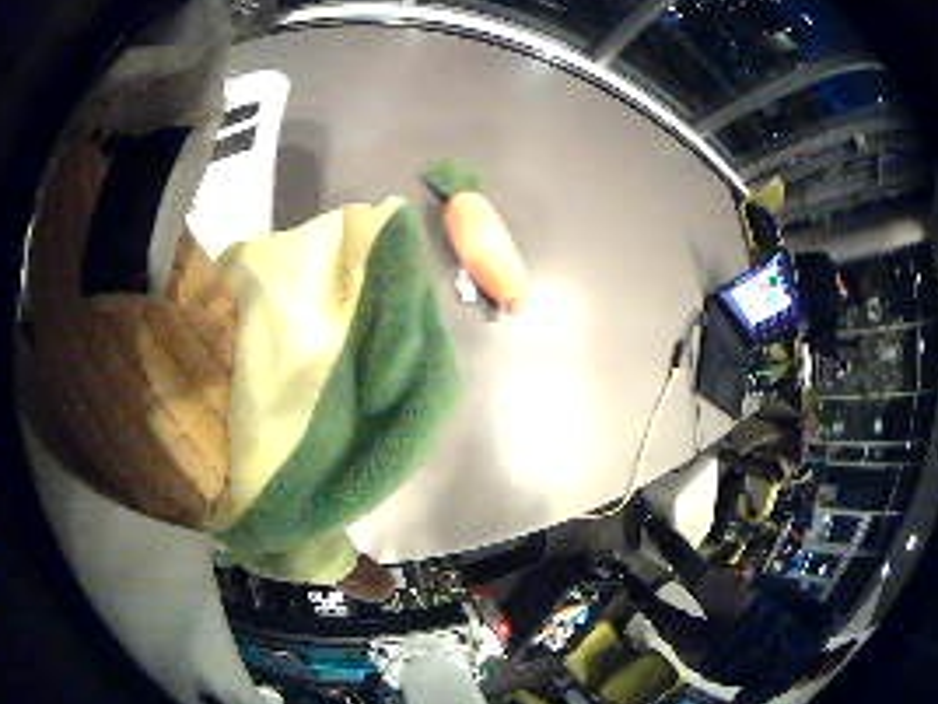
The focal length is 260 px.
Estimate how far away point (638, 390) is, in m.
0.427
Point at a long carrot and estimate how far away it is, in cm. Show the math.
Pixel: (481, 236)
Edge pixels: (453, 247), (503, 222)
Apparent span = sqrt((503 - 453)^2 + (247 - 222)^2) = 56 px
Physical span ≈ 6.3 cm
Depth = focal length * physical span / apparent span = 260 * 6.3 / 56 = 29.2 cm
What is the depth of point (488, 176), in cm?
34.9
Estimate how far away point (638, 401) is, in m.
0.426
